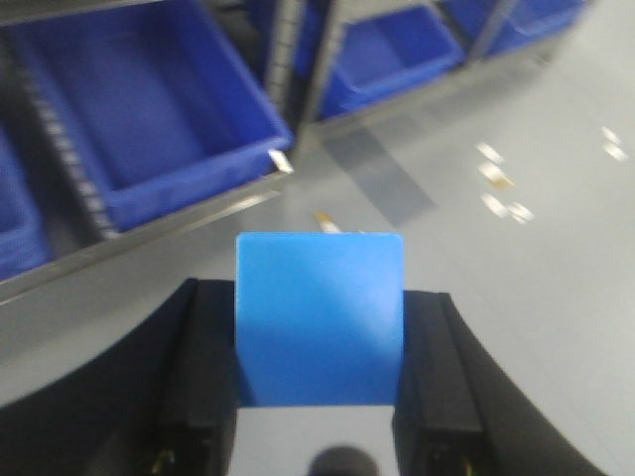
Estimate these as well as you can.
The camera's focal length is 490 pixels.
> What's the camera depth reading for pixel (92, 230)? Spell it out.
Ninety-seven centimetres
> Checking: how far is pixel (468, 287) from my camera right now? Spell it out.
One hundred thirty-eight centimetres
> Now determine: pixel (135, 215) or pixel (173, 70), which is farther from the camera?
Pixel (173, 70)
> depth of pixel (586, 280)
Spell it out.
One hundred forty-eight centimetres
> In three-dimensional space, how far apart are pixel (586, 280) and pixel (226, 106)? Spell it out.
One hundred seventeen centimetres
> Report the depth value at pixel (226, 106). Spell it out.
One hundred eight centimetres
